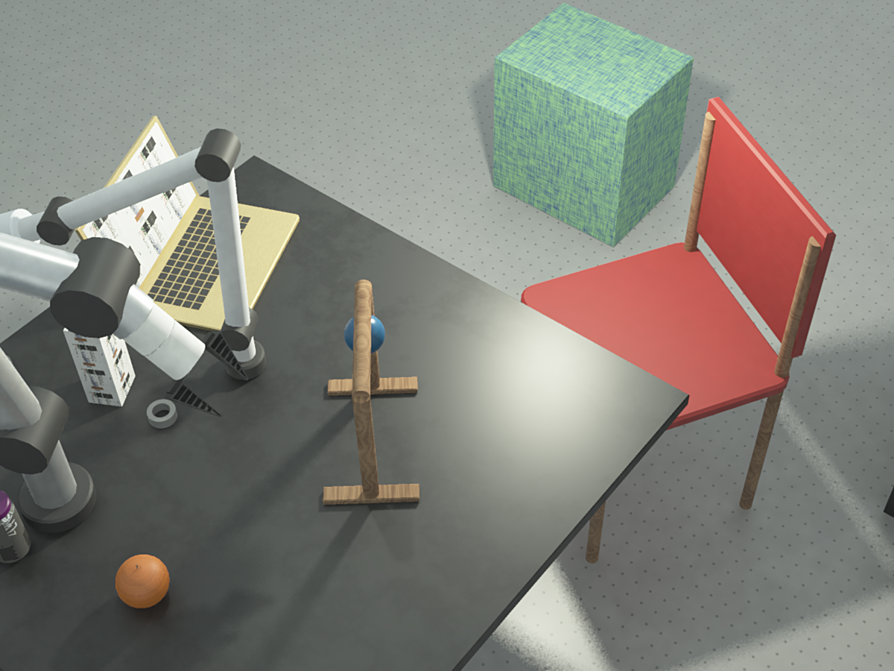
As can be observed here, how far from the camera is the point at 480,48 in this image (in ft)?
13.318

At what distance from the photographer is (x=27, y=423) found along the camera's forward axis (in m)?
1.958

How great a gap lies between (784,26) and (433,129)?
1.217 metres

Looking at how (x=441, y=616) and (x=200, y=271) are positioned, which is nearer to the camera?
(x=441, y=616)

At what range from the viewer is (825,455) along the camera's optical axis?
298.5 cm

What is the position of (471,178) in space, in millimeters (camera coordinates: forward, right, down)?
(3650, 71, -444)

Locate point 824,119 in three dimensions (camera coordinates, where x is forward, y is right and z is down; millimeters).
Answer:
(3797, 1111, -635)

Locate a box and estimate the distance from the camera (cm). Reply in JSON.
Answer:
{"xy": [102, 367], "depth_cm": 221.8}

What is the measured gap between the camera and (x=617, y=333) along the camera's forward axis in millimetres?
2632

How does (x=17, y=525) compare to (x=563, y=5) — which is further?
(x=563, y=5)

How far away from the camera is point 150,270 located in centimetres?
249.6

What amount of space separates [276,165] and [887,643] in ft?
6.807

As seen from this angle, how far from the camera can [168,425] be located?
7.416ft

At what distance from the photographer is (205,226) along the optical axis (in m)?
2.584

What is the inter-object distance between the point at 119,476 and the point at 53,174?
68.94 inches

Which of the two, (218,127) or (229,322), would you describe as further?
(218,127)

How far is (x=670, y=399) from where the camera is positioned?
2.284 meters

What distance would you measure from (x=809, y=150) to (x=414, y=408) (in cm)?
191.5
